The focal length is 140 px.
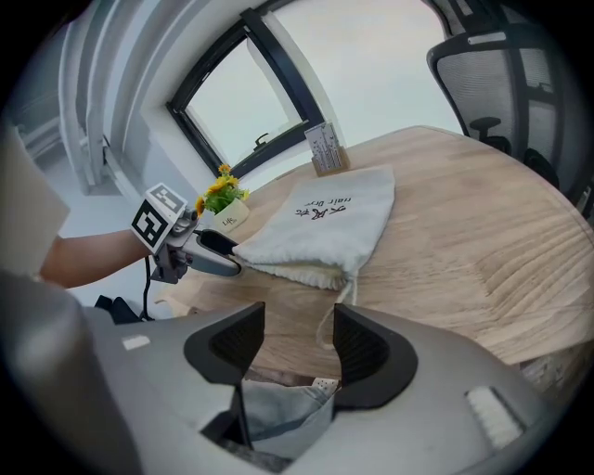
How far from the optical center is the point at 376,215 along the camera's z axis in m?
0.168

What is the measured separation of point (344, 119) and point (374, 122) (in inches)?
7.26

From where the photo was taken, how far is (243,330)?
6.9 centimetres

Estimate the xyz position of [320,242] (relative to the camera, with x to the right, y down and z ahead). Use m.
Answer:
(0.021, 0.008, 0.139)

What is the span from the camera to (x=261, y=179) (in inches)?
43.62

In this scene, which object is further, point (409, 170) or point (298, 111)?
point (298, 111)

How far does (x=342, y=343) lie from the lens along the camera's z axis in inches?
2.99

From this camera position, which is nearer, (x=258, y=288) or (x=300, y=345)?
(x=300, y=345)

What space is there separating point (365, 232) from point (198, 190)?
1.189m

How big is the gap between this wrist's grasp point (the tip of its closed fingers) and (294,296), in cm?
6.2

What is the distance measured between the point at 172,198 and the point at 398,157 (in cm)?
48.7

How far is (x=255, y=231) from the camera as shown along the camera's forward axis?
35.6cm

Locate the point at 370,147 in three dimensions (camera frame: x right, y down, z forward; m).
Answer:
(0.254, -0.314, 0.419)

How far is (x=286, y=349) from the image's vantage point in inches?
4.74

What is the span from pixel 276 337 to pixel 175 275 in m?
0.200

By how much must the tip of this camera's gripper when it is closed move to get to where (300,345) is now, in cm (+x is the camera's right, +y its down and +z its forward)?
(0.8, 5.7, 1.1)

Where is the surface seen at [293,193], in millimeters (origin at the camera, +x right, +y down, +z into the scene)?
(-16, -114, 375)

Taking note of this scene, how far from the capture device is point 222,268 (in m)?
0.202

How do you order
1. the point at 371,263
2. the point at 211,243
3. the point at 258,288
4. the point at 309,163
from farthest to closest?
the point at 309,163 > the point at 211,243 > the point at 258,288 > the point at 371,263

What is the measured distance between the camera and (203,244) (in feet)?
0.782

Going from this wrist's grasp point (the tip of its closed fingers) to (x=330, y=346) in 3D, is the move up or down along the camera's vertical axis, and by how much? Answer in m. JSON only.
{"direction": "down", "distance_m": 0.048}

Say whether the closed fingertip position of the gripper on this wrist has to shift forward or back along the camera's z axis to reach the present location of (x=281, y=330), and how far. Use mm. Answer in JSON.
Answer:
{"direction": "forward", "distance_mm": 32}

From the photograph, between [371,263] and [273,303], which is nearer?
[371,263]

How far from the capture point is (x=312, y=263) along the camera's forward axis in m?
0.136

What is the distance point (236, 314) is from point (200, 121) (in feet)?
4.774

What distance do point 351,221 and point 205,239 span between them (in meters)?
0.259

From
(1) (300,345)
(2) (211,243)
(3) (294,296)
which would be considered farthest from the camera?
(2) (211,243)
